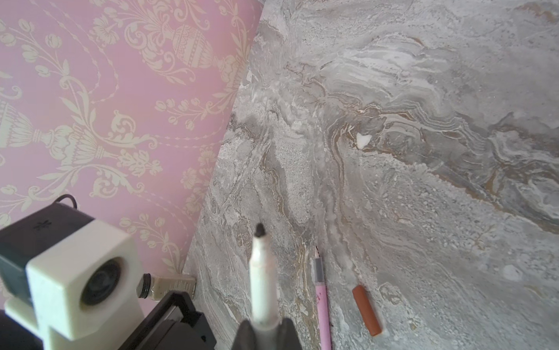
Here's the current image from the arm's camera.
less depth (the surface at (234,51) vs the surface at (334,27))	The surface at (334,27).
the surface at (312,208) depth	0.36 meters.
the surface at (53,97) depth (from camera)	0.48 meters.
